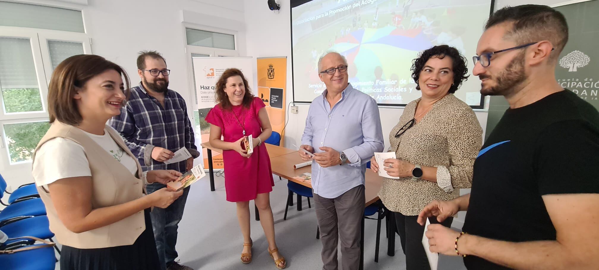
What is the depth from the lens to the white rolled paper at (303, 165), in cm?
252.3
